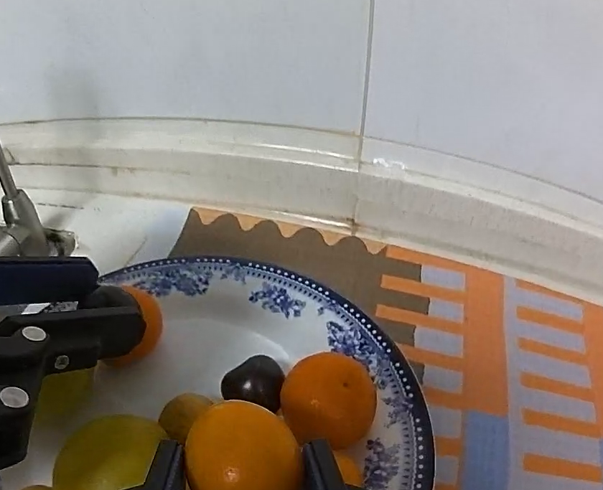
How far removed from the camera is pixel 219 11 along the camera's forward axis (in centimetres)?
24.9

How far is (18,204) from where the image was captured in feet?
0.84

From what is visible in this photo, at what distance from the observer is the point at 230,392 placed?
0.579 feet

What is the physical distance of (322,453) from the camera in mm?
99

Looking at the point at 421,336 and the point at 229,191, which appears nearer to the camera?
the point at 421,336

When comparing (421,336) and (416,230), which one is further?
(416,230)

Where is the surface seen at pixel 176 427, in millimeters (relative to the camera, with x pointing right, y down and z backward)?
(-47, 69, -153)

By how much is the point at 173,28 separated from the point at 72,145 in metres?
0.13

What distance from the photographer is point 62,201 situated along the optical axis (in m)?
0.33

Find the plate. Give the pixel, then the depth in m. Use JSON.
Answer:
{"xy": [408, 413], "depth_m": 0.178}

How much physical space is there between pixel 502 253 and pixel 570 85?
0.414 ft

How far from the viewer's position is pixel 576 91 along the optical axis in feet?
0.73

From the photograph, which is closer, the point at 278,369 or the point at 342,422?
the point at 342,422

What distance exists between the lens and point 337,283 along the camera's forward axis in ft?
0.84

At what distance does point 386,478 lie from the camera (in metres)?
0.16

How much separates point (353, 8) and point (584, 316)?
235 mm

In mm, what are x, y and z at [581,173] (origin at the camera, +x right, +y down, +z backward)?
(187, -56, -252)

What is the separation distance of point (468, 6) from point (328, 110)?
114 millimetres
